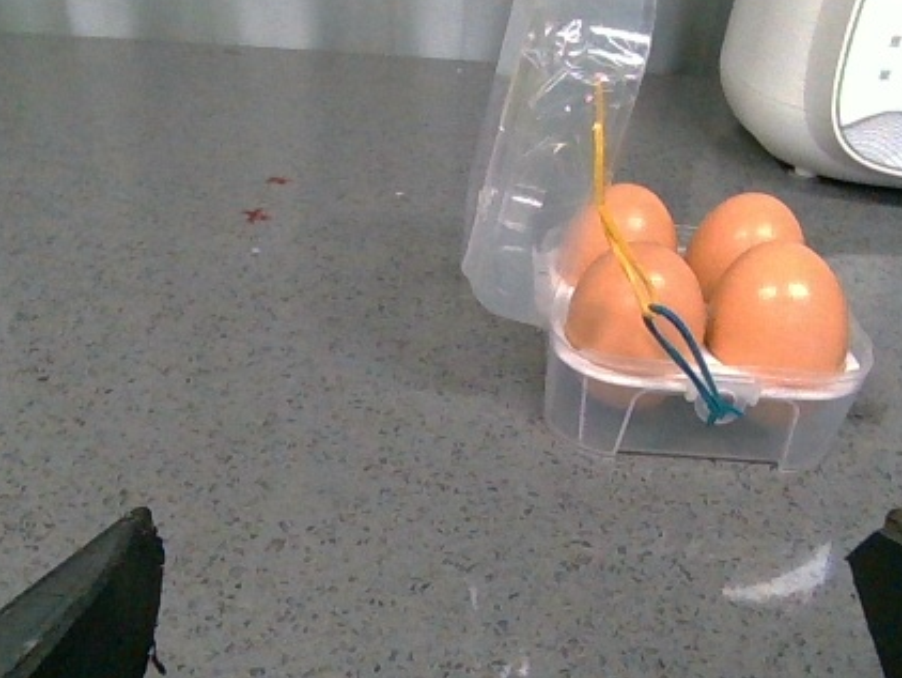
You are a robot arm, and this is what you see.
### In a left-to-right mirrored copy of this picture, which half holds the egg at [779, 304]: left or right?
A. left
B. right
A

### Would turning the camera right reduce the error in centring the egg at [779, 304]?
A. yes
B. no
A

